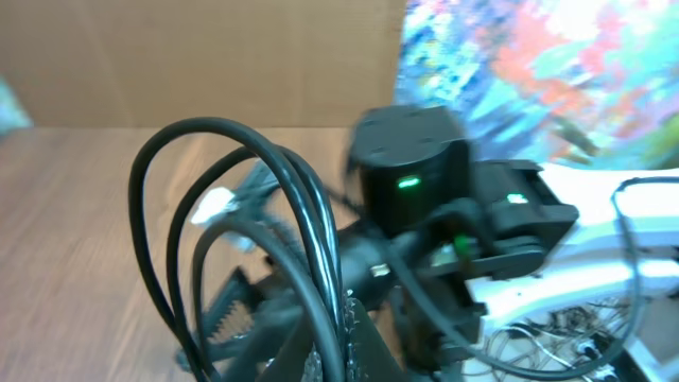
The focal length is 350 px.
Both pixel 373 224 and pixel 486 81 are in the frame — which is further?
pixel 486 81

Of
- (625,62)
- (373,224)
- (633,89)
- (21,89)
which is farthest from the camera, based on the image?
(633,89)

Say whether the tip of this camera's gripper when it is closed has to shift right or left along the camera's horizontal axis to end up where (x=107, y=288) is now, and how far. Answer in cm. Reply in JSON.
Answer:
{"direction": "left", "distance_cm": 33.8}

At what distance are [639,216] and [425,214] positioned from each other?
0.605 ft

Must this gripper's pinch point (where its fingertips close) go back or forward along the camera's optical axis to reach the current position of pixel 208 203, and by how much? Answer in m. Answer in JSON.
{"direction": "forward", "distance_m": 0.102}

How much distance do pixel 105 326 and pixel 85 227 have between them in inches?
7.94

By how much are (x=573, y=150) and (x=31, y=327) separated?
1267 mm

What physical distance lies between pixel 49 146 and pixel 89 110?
0.109m

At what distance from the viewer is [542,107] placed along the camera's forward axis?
2.969ft

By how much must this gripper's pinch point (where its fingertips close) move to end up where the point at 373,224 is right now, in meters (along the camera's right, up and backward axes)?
(0.023, 0.012, -0.135)

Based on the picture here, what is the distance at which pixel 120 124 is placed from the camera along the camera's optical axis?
0.782 metres

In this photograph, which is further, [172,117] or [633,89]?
[633,89]

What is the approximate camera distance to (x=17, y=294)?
1.575 ft

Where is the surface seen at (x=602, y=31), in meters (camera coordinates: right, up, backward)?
(0.595, 0.365, -0.777)

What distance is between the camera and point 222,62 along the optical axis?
717 mm

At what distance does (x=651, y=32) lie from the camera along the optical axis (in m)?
0.788

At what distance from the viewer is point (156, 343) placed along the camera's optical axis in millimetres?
446

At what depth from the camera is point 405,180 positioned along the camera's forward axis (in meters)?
0.193

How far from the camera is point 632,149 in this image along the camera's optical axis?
103.4 centimetres

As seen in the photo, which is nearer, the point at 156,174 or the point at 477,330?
the point at 477,330

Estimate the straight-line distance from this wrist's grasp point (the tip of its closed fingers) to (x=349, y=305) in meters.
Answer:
0.012

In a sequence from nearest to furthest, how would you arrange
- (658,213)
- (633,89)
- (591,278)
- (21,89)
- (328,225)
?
1. (328,225)
2. (658,213)
3. (591,278)
4. (21,89)
5. (633,89)

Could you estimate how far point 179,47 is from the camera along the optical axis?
68.6 cm

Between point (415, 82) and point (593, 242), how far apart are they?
0.624 metres

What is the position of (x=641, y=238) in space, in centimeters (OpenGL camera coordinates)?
(25.2, -3.9, -28.6)

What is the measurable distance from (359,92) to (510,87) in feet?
1.273

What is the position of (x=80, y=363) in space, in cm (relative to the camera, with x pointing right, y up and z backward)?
(-32.2, -21.2, -42.2)
